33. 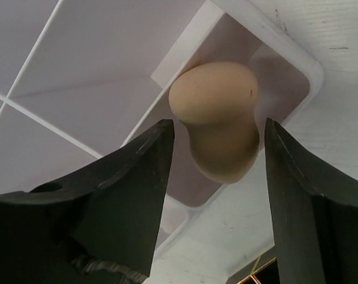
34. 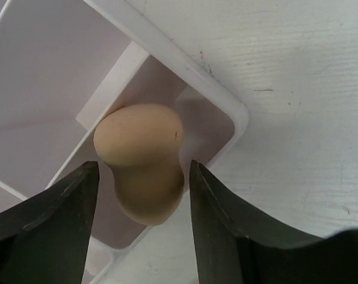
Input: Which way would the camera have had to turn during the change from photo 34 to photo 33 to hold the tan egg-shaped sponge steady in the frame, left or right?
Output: right
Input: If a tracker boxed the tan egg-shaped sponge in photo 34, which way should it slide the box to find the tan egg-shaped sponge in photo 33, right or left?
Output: right
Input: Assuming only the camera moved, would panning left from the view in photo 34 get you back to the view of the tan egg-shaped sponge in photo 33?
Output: yes
